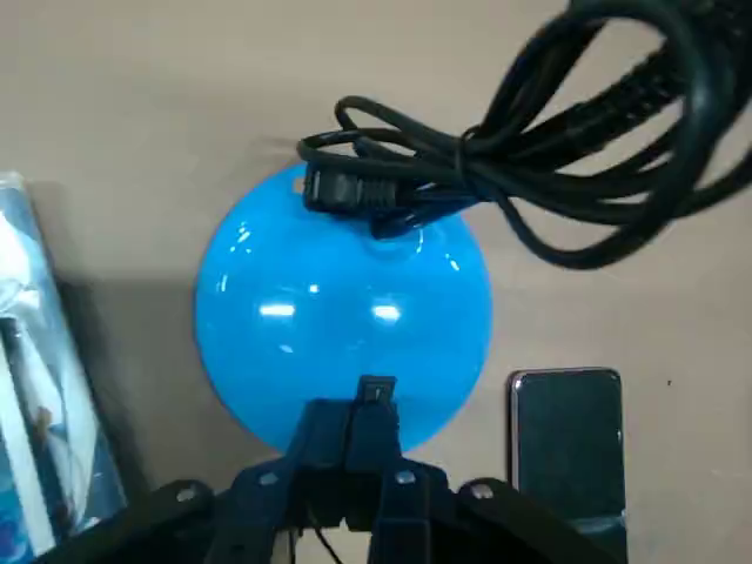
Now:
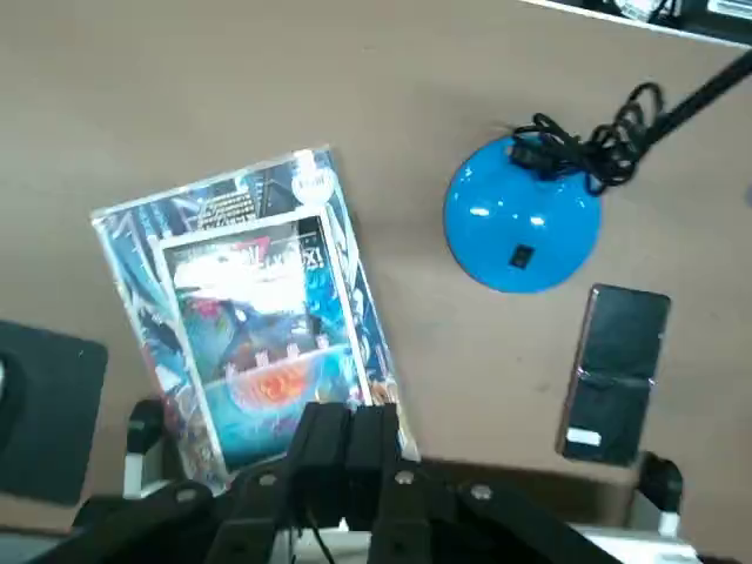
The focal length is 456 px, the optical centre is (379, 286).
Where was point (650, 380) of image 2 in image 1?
[622, 512]
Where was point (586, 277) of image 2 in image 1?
[496, 366]
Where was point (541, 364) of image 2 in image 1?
hidden
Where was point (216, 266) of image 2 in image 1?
out of view
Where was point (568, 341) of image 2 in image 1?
hidden
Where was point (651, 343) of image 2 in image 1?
[611, 450]
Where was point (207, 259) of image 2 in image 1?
out of view
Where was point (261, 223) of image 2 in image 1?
out of view
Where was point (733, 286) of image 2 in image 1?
[678, 334]
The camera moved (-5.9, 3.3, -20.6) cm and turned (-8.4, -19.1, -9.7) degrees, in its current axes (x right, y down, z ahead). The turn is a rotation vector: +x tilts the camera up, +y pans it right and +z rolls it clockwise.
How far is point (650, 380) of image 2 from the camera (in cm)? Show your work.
Match in image 1: (622, 512)
Lens distortion: small
Without the rotation = (622, 512) rotated by (8.4, 19.1, 9.7) degrees = (787, 537)
Disparity in y = 537 − 380 = 157 px
Pixels from centre = 537 − 286 = 251 px
Depth = (focal length × move down − pixels from centre × move ahead) / disparity = (456 × 3.3 − 251 × (-20.6)) / 157 = (1504.8 − (-5170.6)) / 157 = 6675.4 / 157 = 42.5 cm
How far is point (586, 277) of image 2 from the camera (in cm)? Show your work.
Match in image 1: (496, 366)
Lens distortion: small
Without the rotation = (496, 366) rotated by (8.4, 19.1, 9.7) degrees = (663, 340)
Disparity in x = 663 − 586 = 77 px
Pixels from centre = 663 − 379 = 284 px
Depth = (focal length × move right − pixels from centre × move ahead) / disparity = (456 × (-5.9) − 284 × (-20.6)) / 77 = (-2690.4 − (-5850.4)) / 77 = 3160 / 77 = 41.0 cm
